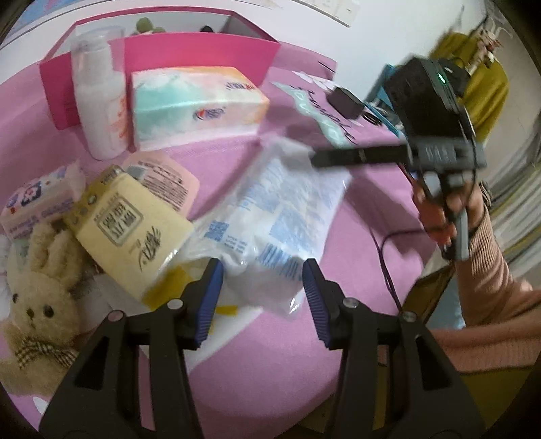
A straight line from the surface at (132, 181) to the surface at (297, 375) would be 168 mm long.
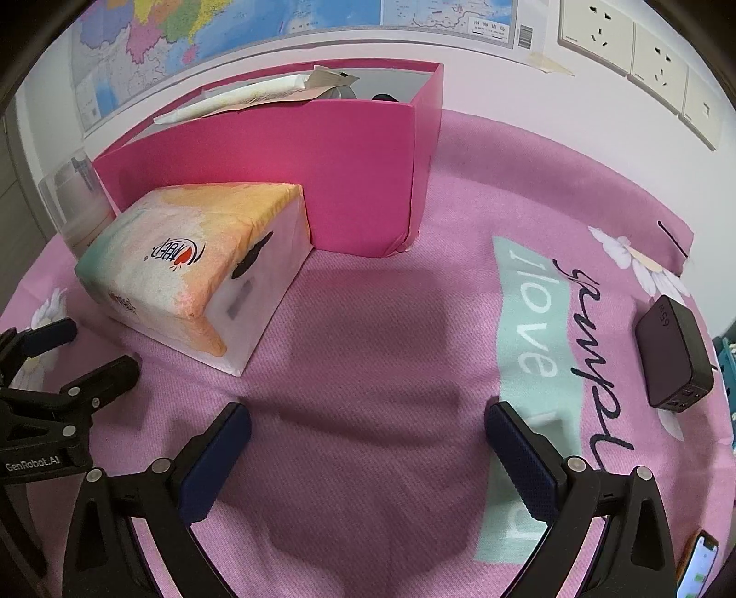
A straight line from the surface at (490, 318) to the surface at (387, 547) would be 113 mm long.
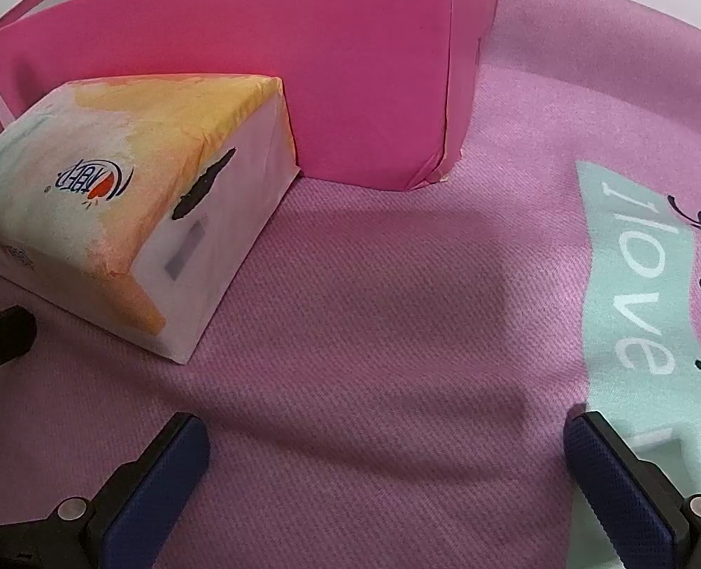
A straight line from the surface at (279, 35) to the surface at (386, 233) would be 76 mm long.
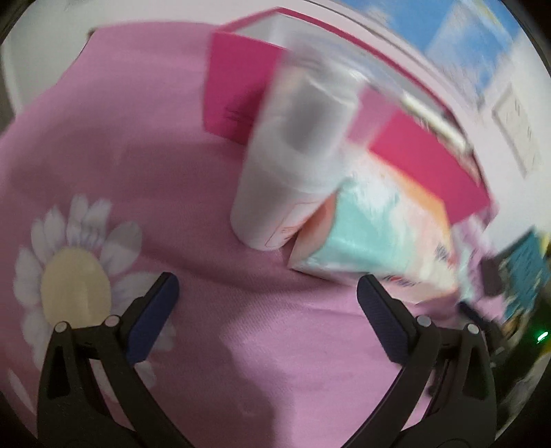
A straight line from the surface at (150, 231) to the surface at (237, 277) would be 61 mm long.
